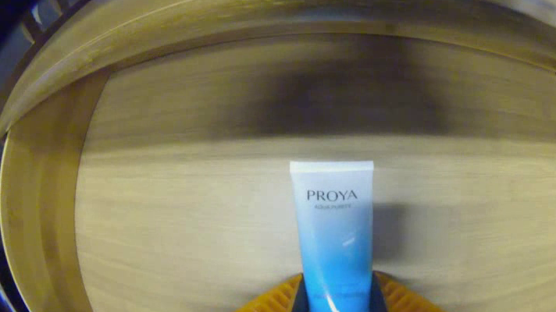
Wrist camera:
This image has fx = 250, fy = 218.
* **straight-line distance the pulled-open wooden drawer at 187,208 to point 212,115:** 7cm
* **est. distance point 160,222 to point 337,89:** 16cm
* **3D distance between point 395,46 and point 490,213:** 15cm
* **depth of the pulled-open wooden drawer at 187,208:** 15cm
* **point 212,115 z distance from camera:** 17cm
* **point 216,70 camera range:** 18cm
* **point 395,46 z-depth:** 15cm
